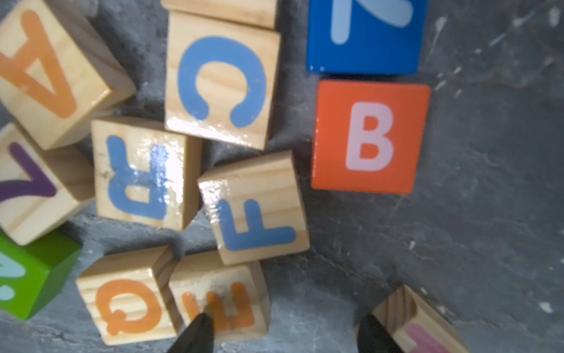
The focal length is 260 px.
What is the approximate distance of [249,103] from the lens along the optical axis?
73mm

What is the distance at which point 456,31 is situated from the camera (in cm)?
7.6

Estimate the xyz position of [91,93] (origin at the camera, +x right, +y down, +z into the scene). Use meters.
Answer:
(-0.054, -0.022, 0.076)

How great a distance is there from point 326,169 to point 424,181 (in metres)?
0.040

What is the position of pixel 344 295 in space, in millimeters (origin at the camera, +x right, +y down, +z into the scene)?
(26, 45, 105)

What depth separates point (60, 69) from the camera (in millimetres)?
74

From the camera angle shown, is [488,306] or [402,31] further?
[488,306]

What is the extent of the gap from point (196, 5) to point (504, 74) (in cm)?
9.3

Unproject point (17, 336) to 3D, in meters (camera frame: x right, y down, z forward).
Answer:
(-0.124, 0.070, 0.125)

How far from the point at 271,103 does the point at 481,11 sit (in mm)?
67

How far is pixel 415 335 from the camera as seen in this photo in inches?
3.57

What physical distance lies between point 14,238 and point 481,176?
0.162m

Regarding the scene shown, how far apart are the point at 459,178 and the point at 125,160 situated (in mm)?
110

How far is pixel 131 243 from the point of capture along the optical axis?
106mm

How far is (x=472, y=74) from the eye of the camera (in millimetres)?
79

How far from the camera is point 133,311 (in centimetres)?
9.7

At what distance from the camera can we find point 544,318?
0.101m

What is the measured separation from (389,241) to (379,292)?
0.021 metres

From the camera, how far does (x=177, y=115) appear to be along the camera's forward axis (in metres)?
0.076

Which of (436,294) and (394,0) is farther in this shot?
(436,294)

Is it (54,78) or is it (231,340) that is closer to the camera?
(54,78)
